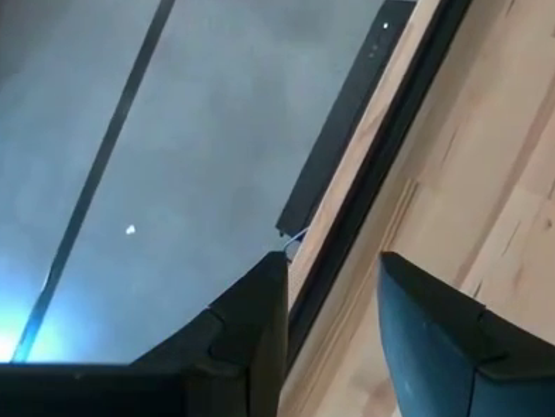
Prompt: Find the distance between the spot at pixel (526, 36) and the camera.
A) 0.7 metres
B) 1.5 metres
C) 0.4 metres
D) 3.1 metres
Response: C

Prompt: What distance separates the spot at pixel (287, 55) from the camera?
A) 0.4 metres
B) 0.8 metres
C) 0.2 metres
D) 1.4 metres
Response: D

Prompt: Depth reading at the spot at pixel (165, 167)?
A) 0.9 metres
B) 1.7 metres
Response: B

